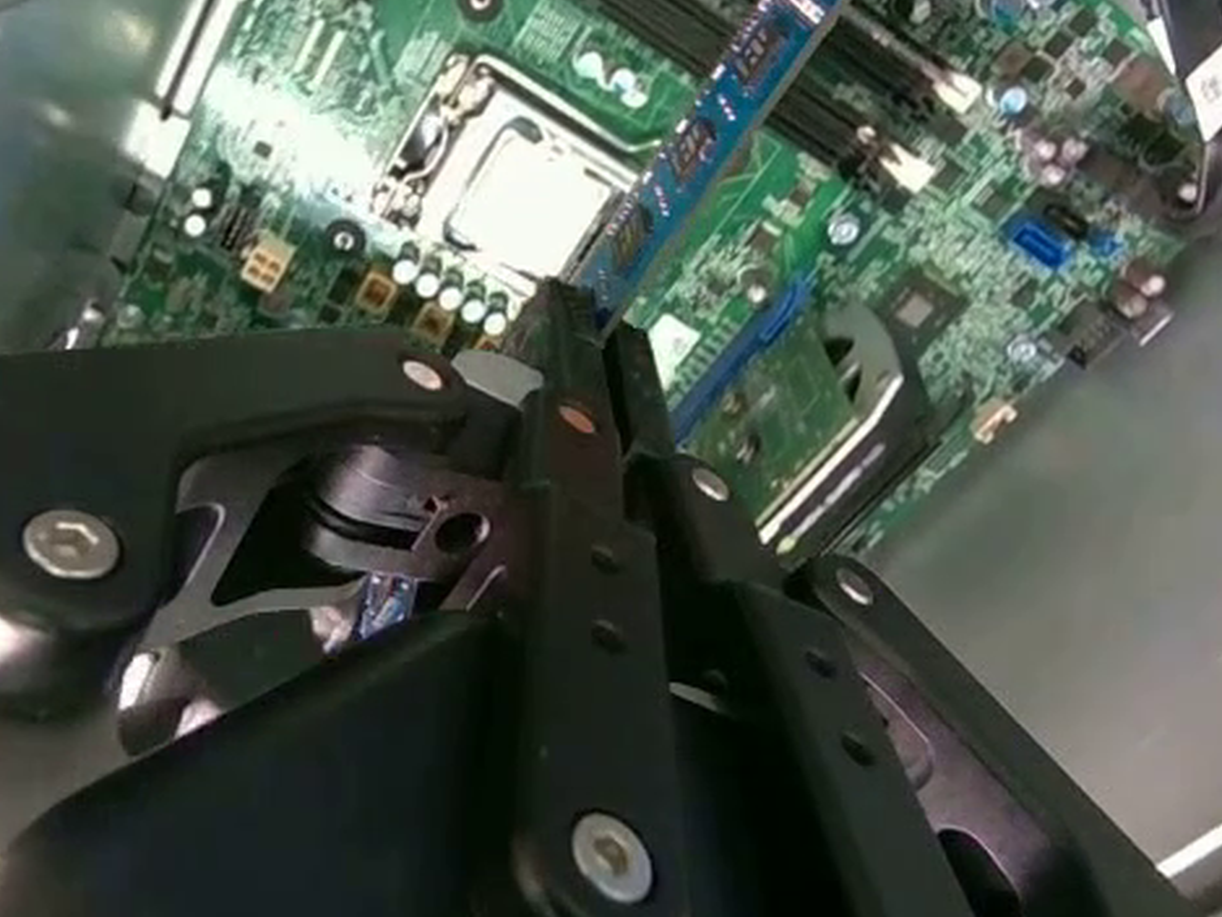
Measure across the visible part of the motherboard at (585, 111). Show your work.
True size ≈ 25.1 cm
Opposite edges: (245, 3), (1164, 295)
Size in the image = sqrt((1164 - 245)^2 + (295 - 3)^2) = 964 px
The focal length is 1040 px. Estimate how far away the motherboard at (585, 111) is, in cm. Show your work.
Distance = focal length * true size / size in the image = 1040 * 25.1 / 964 = 27.1 cm
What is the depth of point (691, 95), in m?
0.264
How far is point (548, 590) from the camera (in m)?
0.087
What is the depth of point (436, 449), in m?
0.118
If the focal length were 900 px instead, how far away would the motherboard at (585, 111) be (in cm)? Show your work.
Distance = focal length * true size / size in the image = 900 * 25.1 / 964 = 23.4 cm
